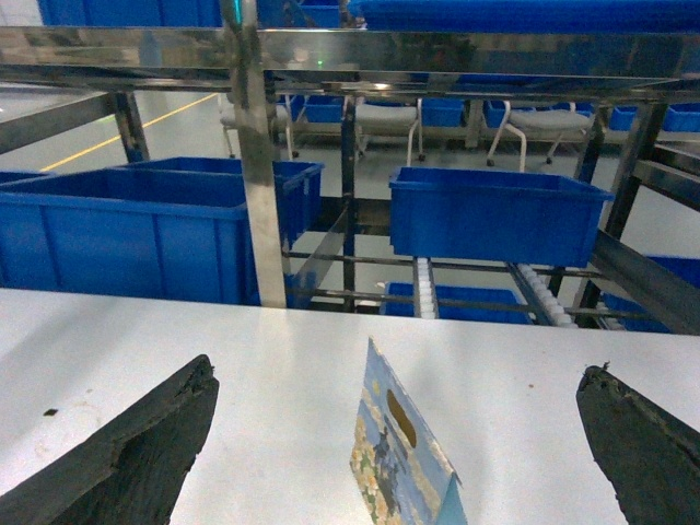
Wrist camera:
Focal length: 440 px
Quick one: lateral offset from the jaws to the flower gift bag near [400, 465]? In centimeters, please.
That's 1.9 cm to the right.

how far is the flower gift bag near [400, 465] off the gripper line vertically in the hand cam
In centimeters, please.
Move 20.5 cm down.

